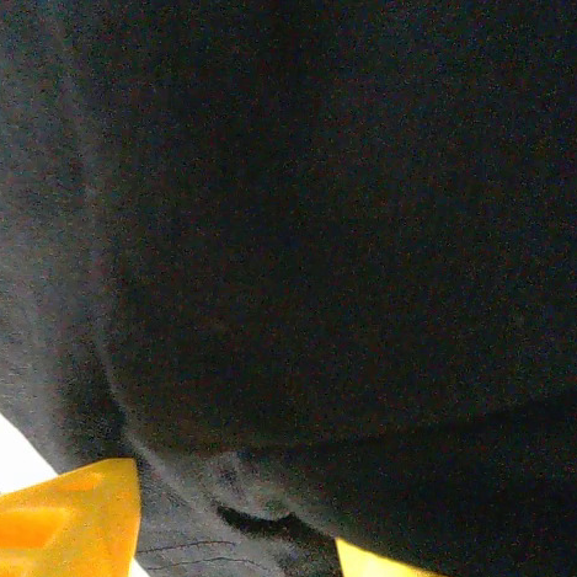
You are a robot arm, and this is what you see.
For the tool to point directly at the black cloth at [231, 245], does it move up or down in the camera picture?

Up, in the camera frame.

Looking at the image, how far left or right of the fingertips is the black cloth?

Around 1 mm to the left.

